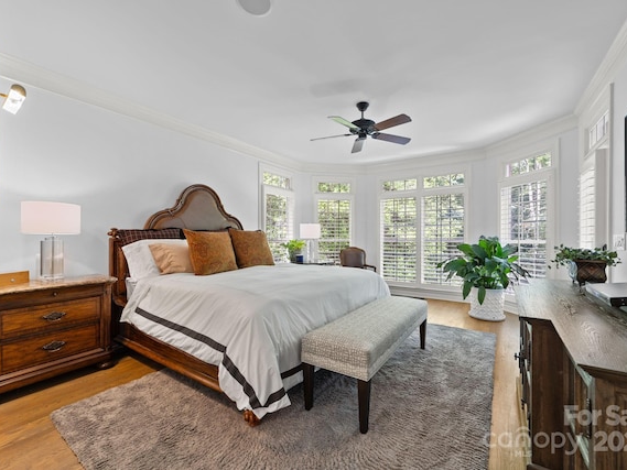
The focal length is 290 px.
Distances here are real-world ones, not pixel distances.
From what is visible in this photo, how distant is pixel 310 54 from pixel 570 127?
337 cm

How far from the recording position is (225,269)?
10.7ft

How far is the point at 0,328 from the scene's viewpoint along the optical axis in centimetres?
218

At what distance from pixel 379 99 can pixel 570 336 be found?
279 centimetres

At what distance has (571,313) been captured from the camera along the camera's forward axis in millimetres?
1369

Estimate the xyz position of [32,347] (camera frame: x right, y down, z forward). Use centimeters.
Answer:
(-216, 86, 233)

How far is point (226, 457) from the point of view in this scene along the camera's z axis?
5.31 feet

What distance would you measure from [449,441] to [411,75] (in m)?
2.87

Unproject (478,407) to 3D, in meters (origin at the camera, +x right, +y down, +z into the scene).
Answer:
(1.17, 1.22, 2.00)

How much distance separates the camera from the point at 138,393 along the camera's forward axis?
7.46 feet

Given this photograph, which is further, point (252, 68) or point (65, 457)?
point (252, 68)

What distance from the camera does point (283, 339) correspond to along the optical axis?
197 centimetres

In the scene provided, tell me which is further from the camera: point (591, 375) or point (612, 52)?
point (612, 52)

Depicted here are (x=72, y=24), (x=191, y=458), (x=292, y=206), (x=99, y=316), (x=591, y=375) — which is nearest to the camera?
(x=591, y=375)

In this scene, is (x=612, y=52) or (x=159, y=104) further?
(x=159, y=104)

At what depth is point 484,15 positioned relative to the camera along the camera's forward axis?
1909 millimetres

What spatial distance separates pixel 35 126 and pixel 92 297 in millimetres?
1662

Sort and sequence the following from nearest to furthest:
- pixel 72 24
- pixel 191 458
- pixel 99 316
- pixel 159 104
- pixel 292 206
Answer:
1. pixel 191 458
2. pixel 72 24
3. pixel 99 316
4. pixel 159 104
5. pixel 292 206

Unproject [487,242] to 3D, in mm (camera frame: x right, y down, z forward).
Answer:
(2499, 110, 4067)

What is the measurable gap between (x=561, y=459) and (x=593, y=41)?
9.27 feet

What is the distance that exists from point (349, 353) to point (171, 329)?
148 centimetres

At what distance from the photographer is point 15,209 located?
2654mm

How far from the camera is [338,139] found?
4452 millimetres
